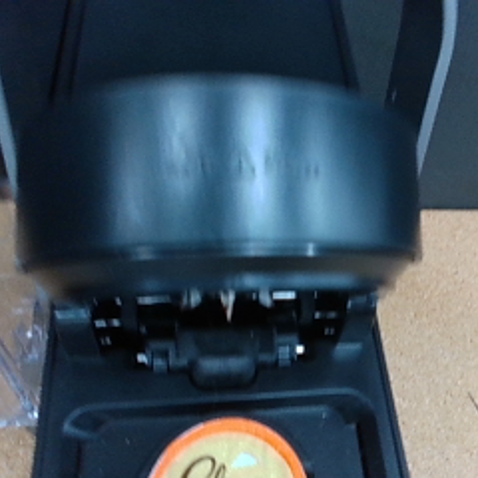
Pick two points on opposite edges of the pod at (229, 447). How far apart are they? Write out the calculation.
Actual span ≈ 3.9 cm
Edge pixels: (166, 447), (291, 447)
Span in pixels = 291 − 166 = 125 px
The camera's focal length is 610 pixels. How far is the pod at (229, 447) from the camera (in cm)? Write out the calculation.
Depth = focal length × actual span / span in pixels = 610 × 3.9 / 125 = 19.0 cm
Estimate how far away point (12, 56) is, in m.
0.237
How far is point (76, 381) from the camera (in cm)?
20.4
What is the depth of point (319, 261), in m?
0.126
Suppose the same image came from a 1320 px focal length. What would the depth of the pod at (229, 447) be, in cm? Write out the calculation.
Depth = focal length × actual span / span in pixels = 1320 × 3.9 / 125 = 41.2 cm
